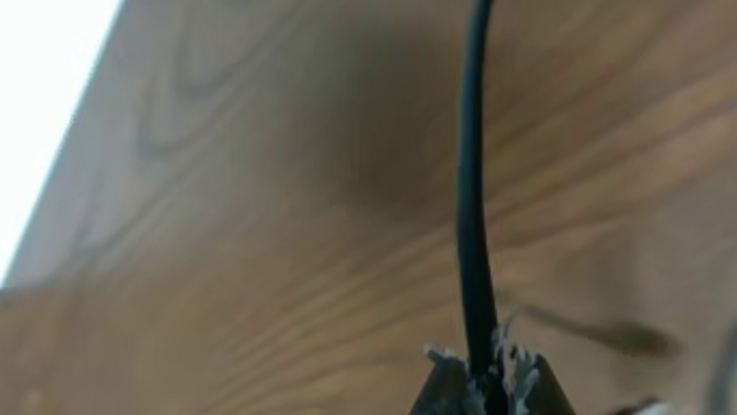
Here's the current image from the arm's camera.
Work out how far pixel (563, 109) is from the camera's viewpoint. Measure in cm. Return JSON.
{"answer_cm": 29}
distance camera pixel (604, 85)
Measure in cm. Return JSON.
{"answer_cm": 27}
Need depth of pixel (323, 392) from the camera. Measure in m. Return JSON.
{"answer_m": 0.47}
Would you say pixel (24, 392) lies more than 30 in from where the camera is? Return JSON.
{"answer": true}
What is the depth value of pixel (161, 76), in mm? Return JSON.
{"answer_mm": 545}
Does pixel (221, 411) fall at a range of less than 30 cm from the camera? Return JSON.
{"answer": false}
